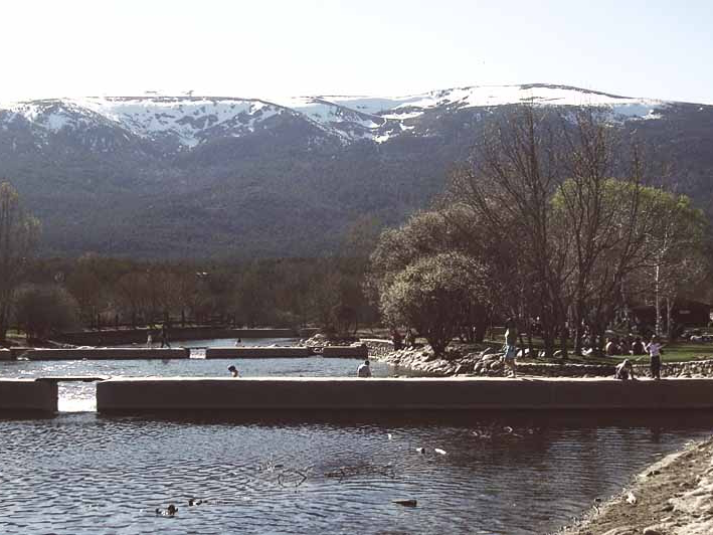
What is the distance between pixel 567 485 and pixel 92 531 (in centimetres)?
897

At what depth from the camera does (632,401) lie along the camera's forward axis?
1257 inches

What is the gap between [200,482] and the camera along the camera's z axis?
2209 cm

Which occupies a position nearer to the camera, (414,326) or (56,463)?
(56,463)

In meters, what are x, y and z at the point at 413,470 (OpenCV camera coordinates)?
(1.20, 4.22, 22.91)

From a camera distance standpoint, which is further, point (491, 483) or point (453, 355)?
point (453, 355)

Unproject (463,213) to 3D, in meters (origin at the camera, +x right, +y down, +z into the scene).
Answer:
(5.97, -3.01, 61.49)

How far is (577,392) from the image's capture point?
32356 mm

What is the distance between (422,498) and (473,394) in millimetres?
12830

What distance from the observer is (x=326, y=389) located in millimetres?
33383

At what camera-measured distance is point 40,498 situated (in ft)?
67.7

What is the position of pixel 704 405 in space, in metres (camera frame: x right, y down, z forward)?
(9.97, 3.96, 31.44)

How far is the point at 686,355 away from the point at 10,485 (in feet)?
90.6

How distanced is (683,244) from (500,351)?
29.5 m

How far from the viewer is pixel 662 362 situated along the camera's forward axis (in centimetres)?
3823

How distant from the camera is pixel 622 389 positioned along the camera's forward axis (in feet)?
105

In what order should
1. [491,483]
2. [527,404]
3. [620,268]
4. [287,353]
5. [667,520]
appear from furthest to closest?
[287,353] → [620,268] → [527,404] → [491,483] → [667,520]

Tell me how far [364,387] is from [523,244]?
1856 cm

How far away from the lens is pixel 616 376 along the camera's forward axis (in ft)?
111

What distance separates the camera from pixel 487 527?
1767cm

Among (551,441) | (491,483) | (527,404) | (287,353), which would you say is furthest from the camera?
(287,353)

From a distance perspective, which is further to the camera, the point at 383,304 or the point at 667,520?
the point at 383,304

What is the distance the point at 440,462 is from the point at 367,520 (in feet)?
19.3
